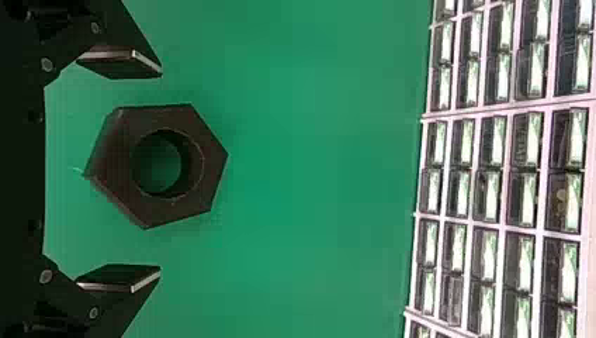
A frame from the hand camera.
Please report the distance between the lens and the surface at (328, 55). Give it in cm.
Estimated at 39.6 cm.
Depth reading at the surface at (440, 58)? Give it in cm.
Its depth is about 50.6 cm.
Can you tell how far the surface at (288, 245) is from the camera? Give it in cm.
The surface at (288, 245) sits about 36.5 cm away.
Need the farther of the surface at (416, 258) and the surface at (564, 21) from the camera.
The surface at (416, 258), I'd say.
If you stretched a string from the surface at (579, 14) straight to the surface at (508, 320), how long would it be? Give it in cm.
About 39.8 cm, straight-line.
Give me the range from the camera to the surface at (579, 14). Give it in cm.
Maybe 37.4 cm.
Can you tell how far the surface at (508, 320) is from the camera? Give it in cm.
I'd say 39.7 cm.
